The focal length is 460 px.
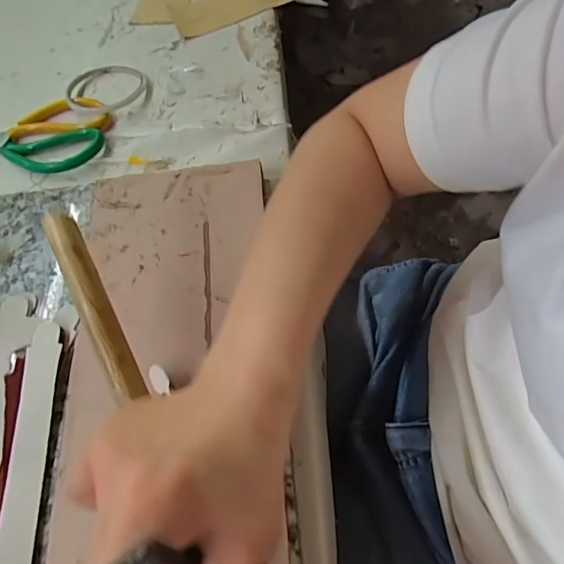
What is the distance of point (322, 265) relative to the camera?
0.270 m

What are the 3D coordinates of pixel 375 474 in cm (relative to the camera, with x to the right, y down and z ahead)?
(7.7, 15.7, 38.0)

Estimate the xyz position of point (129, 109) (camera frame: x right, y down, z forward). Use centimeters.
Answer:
(-16.9, -19.1, 51.5)

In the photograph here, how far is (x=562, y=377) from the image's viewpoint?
228 mm

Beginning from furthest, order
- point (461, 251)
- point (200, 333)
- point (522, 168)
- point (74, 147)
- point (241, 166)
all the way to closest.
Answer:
1. point (461, 251)
2. point (74, 147)
3. point (241, 166)
4. point (200, 333)
5. point (522, 168)

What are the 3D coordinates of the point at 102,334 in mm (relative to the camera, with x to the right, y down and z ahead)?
(-100, 29, 258)

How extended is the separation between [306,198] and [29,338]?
233mm

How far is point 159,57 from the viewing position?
0.559 m

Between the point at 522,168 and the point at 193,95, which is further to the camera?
the point at 193,95

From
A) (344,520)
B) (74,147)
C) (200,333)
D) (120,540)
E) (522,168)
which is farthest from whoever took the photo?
(74,147)

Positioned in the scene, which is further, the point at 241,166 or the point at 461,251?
the point at 461,251

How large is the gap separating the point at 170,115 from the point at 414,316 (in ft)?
1.081

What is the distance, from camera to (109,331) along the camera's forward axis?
0.855ft

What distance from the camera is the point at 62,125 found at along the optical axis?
0.491m

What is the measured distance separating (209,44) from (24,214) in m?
0.292

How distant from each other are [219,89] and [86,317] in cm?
34.0

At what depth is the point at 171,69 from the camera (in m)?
0.536

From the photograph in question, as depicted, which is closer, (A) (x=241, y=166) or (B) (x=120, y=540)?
(B) (x=120, y=540)

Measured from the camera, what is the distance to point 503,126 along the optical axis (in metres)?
0.226

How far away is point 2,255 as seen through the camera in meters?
0.395

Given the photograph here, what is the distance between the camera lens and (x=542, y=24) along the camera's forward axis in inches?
8.04

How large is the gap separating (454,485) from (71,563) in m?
0.246

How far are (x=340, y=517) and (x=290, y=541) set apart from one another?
0.383 ft
